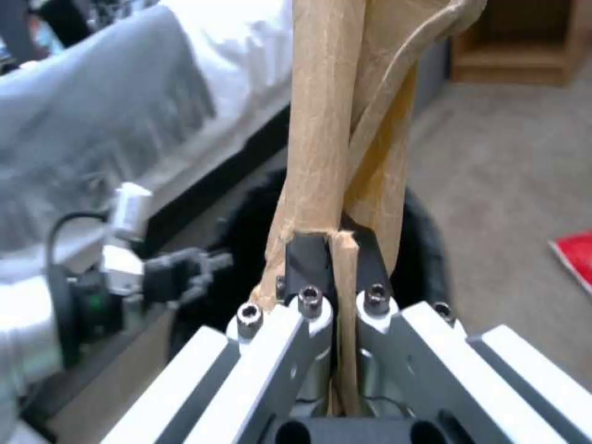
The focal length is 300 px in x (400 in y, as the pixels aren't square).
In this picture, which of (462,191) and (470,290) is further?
(462,191)

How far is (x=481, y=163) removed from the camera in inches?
35.61

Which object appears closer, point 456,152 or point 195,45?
point 195,45

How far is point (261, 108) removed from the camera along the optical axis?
779mm

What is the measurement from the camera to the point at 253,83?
73.6 cm

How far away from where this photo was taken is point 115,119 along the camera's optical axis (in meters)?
0.566

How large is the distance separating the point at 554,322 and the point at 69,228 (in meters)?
0.904

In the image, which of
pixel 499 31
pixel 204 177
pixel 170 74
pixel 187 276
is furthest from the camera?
pixel 499 31

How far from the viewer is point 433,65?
1212mm

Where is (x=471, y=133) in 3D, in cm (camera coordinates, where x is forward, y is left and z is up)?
(101.7, -59.0, 23.2)

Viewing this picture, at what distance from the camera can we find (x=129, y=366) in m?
0.782

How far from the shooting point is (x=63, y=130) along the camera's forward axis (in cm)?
52.8

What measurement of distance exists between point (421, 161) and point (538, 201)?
0.337 m

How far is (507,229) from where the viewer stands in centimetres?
71.9

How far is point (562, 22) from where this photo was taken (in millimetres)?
1132

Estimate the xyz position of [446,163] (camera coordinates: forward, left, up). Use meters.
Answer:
(0.955, -0.475, 0.145)

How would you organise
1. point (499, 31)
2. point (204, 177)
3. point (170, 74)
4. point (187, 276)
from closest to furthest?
point (187, 276) → point (170, 74) → point (204, 177) → point (499, 31)

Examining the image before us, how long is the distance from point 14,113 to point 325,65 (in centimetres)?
61.9

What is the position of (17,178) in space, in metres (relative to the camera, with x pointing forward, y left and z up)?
(0.502, 0.471, 0.058)

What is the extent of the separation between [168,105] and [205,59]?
0.113m

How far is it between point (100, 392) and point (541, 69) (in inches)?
62.01

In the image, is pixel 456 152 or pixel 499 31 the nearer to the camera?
pixel 456 152

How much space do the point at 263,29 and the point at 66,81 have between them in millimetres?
410
